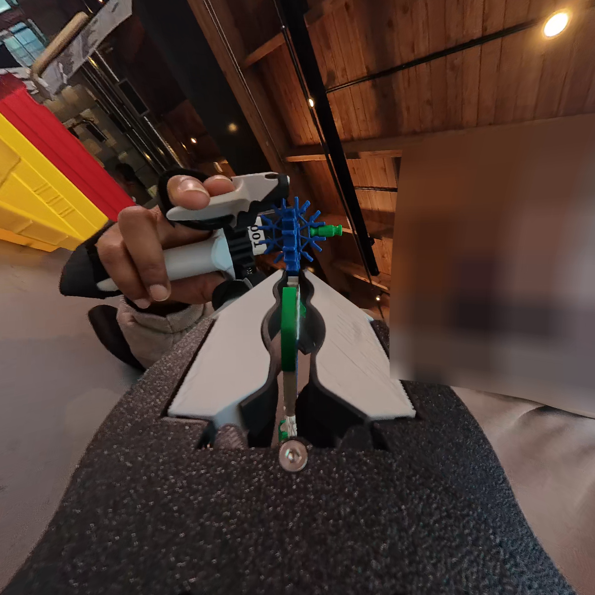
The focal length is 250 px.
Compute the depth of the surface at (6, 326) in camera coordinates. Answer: Seen from the camera, the surface at (6, 326) lies at a depth of 21.1 centimetres.
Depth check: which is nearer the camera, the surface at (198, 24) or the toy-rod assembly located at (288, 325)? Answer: The surface at (198, 24) and the toy-rod assembly located at (288, 325) differ in depth, and the closer of them is the toy-rod assembly located at (288, 325).
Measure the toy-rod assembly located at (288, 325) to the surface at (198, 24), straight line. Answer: Measured point to point, the toy-rod assembly located at (288, 325) and the surface at (198, 24) are 446.1 centimetres apart.
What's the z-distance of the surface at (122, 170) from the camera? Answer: The surface at (122, 170) has a depth from the camera of 470.9 centimetres.
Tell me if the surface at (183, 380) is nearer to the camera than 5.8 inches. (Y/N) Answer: Y.
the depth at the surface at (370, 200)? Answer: From where the picture was taken, the surface at (370, 200) is about 378.9 centimetres away.
